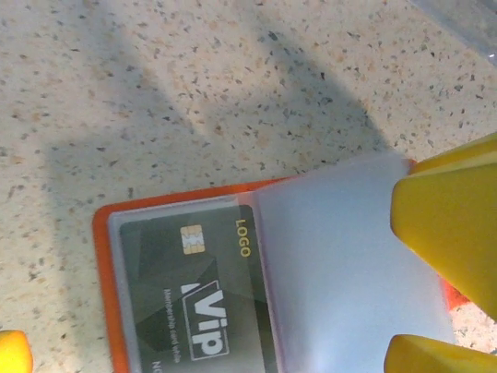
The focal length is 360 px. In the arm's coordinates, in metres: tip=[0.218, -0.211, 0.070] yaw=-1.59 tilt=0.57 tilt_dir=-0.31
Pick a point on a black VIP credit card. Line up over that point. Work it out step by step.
Black VIP credit card: pixel (194, 323)
Spot straight below the gripper: (184, 316)
Gap right in the picture ≈ 0.004 m
Gap up in the picture ≈ -0.003 m
Picture right, in the arm's axes = (cos(yaw), sin(yaw)) = (cos(-1.59), sin(-1.59)) = (-0.019, -1.000)
Picture up, in the arm's axes = (-sin(yaw), cos(yaw)) = (1.000, -0.019)
Move = gap right × picture right + gap up × picture up = 0.004 × (-0.019, -1.000) + (-0.003) × (1.000, -0.019) = (-0.003, -0.004) m
New position = tip + move = (0.218, -0.211) + (-0.003, -0.004) = (0.215, -0.215) m
Distance to move = √((-0.003)² + (-0.004)²) = 0.005 m
Lined up to begin with (within 0.02 m)? 0.005 < 0.02, so yes
